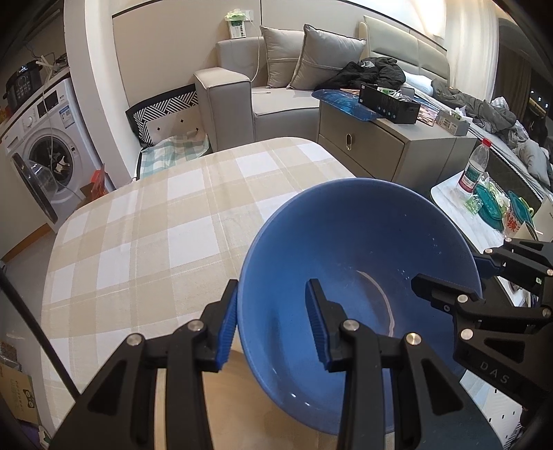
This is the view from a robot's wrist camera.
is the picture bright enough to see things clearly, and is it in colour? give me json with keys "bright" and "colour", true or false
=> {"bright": true, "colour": true}
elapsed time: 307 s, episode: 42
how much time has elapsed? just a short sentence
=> the elapsed time is 307 s.
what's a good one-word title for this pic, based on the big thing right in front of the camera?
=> bowl
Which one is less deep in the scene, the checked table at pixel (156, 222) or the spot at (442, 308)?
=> the spot at (442, 308)
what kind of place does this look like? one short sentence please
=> it looks like a lived-in room in a home.
